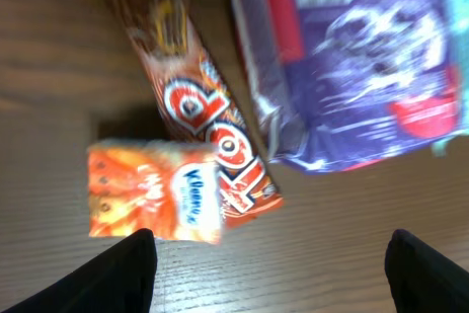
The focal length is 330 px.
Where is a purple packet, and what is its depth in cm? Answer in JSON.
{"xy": [340, 10], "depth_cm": 16.9}
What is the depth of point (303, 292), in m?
0.247
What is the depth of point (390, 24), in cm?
17.9
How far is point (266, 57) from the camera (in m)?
0.174
